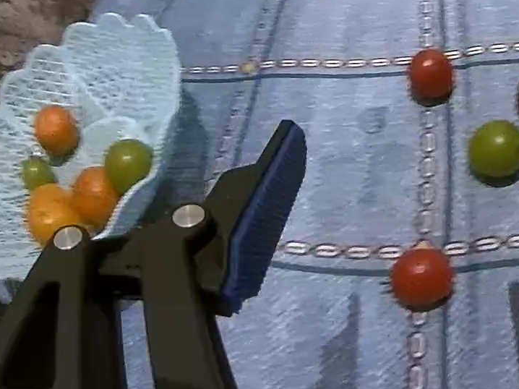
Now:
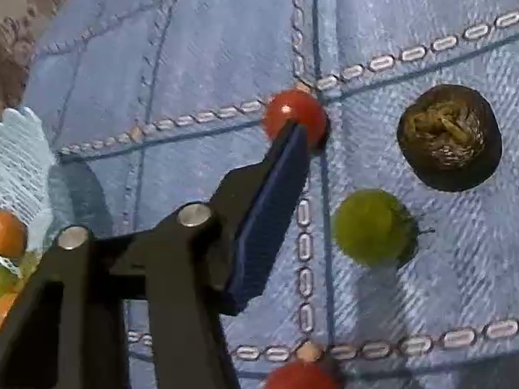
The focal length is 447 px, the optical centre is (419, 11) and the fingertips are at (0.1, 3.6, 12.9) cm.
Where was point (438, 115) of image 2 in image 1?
out of view
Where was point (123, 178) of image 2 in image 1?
[229, 101]
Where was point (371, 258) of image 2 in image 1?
[491, 174]
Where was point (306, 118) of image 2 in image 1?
[442, 73]
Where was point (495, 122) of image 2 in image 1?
out of view
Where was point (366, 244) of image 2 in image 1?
[492, 162]
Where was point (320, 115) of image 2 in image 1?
[449, 75]
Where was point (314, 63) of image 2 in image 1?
[441, 40]
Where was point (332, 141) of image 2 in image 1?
[456, 95]
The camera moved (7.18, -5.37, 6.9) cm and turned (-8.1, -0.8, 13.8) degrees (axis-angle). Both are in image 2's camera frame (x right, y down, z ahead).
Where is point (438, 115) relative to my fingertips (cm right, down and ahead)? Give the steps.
In image 1: out of view, so can't triangulate
Depth ≈ 15.9 cm
Right of the camera = (x − centre x) × depth / focal length = (438 − 419) × 15.9 / 447 = 0.7 cm
Down from the camera = (y − centre y) × depth / focal length = (115 − 11) × 15.9 / 447 = 3.7 cm
From the fingertips = (right, down, depth) − fingertips = (0.7, 3.7, 15.9) − (0.1, 3.6, 12.9) = (0.6, 0.1, 3.0) cm
Between the fingers? no
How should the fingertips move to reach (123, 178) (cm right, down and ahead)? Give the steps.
In image 1: (229, 101)
Lens distortion: too large to triangulate
Depth ≈ 21.4 cm
Right of the camera ≈ -18.0 cm
Down from the camera ≈ 10.1 cm
From the fingertips = (right, down, depth) − fingertips = (-18.0, 10.1, 21.4) − (0.1, 3.6, 12.9) = (-18.1, 6.5, 8.5) cm
Between the fingers? no
